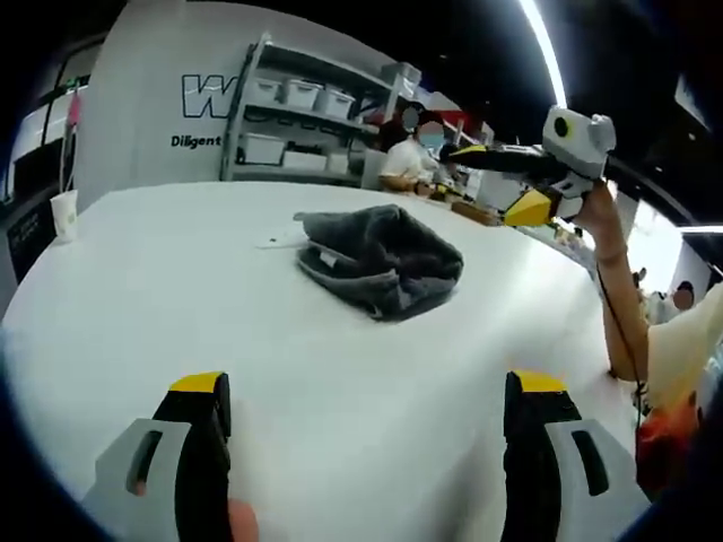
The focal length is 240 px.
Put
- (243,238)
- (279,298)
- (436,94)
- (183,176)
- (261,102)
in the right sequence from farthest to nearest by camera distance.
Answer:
(436,94) → (183,176) → (261,102) → (243,238) → (279,298)

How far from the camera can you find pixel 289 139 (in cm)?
229.4

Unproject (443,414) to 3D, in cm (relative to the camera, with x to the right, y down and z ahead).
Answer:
(5.6, 10.4, 14.5)

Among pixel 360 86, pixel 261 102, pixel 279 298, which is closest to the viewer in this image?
pixel 279 298

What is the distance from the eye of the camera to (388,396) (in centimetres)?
15.4

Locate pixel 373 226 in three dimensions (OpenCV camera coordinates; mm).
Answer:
(7, -44, 233)

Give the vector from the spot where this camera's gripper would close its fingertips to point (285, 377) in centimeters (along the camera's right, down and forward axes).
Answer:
(-5.4, 2.3, 2.3)

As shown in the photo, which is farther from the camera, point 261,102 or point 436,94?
point 436,94

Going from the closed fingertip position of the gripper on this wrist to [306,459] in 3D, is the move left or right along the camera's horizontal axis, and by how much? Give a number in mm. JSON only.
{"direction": "left", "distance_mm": 30}

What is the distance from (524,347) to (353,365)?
0.218 m

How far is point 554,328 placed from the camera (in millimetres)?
303

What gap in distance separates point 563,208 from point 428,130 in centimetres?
156.4

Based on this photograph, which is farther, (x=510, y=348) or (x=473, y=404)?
(x=510, y=348)

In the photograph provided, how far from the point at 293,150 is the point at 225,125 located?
0.861 m

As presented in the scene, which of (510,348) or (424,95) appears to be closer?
(510,348)

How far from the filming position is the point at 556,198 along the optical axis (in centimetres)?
16.5

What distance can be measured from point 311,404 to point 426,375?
96 millimetres

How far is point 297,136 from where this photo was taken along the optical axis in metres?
2.329

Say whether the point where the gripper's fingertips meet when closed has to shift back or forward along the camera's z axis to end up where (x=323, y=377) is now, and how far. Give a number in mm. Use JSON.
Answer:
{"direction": "forward", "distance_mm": 33}

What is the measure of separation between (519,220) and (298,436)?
219mm

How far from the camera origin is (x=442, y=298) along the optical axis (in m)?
0.308

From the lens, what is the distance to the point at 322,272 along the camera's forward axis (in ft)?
0.907

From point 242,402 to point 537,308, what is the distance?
1.494 ft

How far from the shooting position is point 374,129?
2.197 meters

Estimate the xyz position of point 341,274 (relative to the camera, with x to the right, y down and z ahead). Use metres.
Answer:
(-0.028, 0.004, 0.265)

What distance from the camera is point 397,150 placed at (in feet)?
4.777

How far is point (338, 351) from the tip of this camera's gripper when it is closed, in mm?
65
